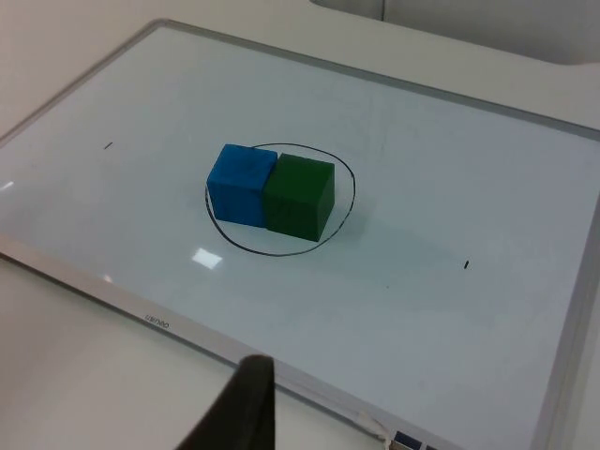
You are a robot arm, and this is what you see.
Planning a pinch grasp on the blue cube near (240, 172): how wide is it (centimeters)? 4.8 centimeters.
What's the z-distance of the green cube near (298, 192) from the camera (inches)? 18.4 inches.
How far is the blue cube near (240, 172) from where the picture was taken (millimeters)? 483 millimeters.
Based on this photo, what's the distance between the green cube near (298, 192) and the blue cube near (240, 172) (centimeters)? 5.5 centimeters.
